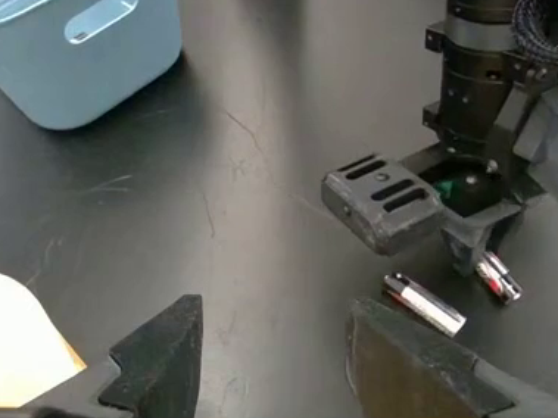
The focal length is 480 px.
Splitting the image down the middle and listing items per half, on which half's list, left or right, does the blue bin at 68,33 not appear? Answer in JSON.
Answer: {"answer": "right"}
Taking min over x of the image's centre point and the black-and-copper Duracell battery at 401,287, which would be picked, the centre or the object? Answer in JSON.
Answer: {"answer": "the centre"}
